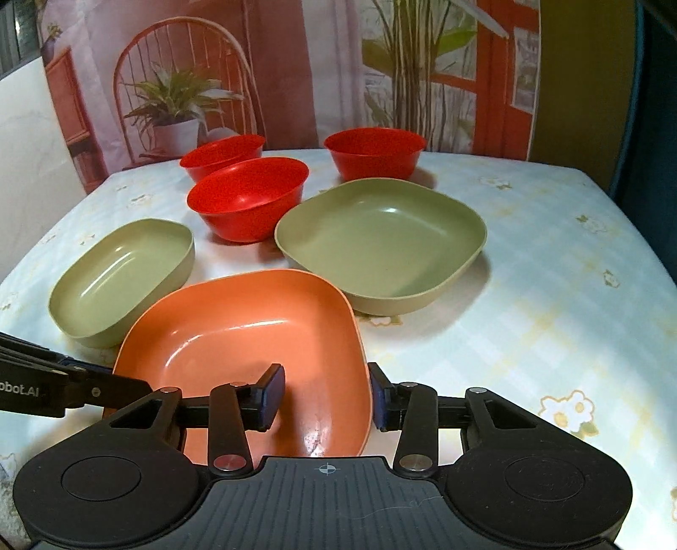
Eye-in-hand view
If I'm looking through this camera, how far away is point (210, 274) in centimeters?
27.0cm.

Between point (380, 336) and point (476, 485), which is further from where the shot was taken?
Point (380, 336).

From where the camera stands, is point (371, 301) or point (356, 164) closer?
Point (371, 301).

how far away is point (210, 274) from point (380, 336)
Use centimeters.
16.0cm.

